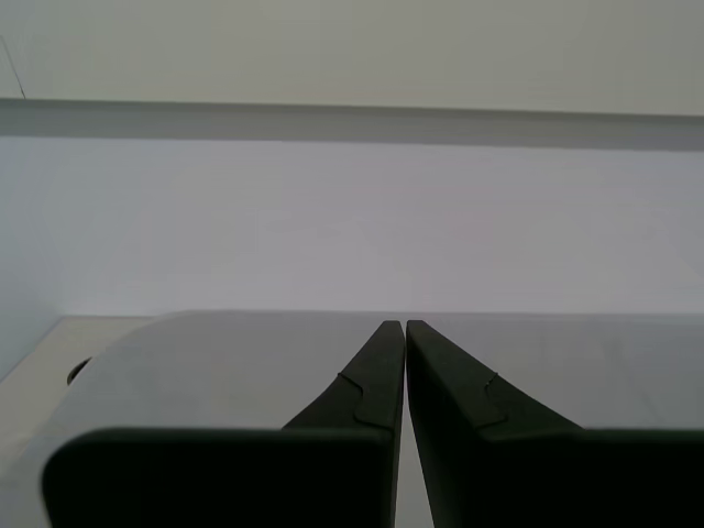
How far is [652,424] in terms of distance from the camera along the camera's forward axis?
0.457 meters

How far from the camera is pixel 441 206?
53.3 centimetres

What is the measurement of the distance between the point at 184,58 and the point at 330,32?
13.2 cm

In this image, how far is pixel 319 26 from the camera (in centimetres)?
37.1

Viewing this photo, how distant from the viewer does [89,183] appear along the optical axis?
501 millimetres

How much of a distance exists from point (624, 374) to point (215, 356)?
0.501m

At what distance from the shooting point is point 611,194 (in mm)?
532

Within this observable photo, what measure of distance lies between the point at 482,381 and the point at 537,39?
1.328 ft

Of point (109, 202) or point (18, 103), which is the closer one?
point (18, 103)

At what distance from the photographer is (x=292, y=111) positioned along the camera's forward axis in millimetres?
464

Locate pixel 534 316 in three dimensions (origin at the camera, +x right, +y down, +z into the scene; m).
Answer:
(0.247, 0.070, 0.621)

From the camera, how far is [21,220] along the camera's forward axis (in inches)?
20.52

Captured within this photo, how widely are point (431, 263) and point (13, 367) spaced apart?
0.540m

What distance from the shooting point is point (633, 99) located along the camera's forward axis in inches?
16.18

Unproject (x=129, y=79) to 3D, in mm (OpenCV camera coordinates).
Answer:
(-213, -171, 387)

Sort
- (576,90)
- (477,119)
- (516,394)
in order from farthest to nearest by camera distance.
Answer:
(477,119)
(576,90)
(516,394)

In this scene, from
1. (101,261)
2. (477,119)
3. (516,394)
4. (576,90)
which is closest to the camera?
(516,394)

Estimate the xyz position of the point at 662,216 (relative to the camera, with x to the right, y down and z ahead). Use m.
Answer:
(0.385, -0.066, 0.550)

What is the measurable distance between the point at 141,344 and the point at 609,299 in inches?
25.39

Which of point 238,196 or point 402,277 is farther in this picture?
point 402,277

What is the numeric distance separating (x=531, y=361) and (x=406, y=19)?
0.410m

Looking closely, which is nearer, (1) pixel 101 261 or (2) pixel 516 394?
(2) pixel 516 394

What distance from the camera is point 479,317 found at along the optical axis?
24.17 inches
